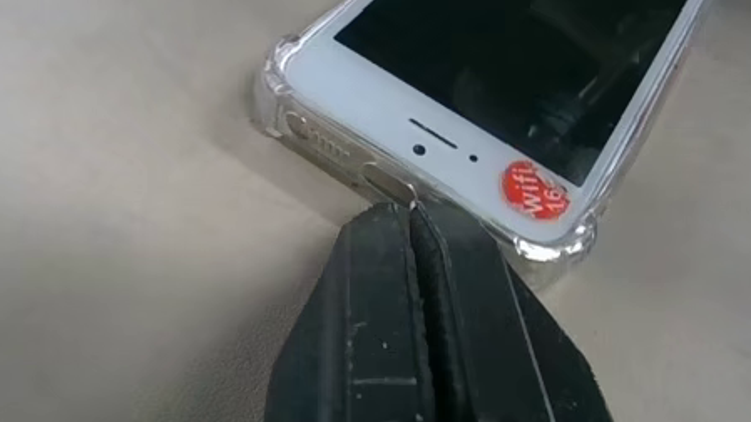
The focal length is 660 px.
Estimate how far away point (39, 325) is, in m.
0.091
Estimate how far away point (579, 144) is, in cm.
11.7
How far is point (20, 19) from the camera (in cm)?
11.9
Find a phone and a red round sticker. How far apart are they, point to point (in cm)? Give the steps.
Phone: at (490, 79), depth ≈ 12.2 cm
Red round sticker: at (529, 190), depth ≈ 10.9 cm
Offset across the image ≈ 2.1 cm
Depth offset = 12.2 - 10.9 = 1.3 cm
Distance = √(offset across the image² + depth offset²) = √(2.1² + 1.3²) = 2.5 cm
